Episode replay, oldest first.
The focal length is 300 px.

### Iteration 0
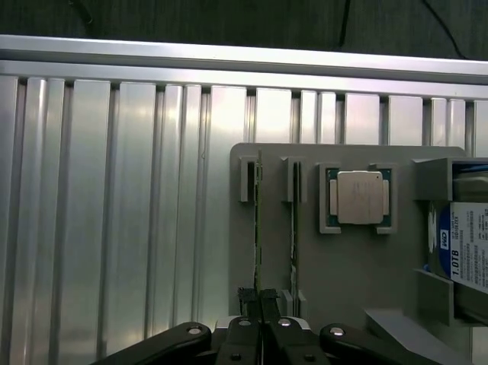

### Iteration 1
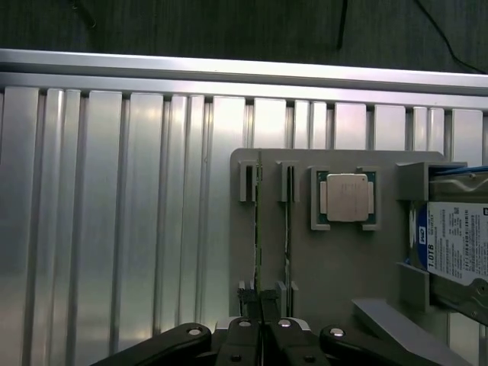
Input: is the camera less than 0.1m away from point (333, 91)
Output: Nope.
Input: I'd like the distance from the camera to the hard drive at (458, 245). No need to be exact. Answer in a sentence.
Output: That's 0.22m.
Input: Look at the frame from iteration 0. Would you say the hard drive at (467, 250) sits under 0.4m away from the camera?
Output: Yep.
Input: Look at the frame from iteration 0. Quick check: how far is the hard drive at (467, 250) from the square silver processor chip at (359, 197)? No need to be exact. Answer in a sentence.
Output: The distance is about 0.08m.
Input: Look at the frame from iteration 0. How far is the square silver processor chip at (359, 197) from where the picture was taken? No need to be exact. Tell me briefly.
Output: 0.24m, roughly.
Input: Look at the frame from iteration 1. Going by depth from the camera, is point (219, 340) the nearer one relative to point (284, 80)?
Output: Yep.
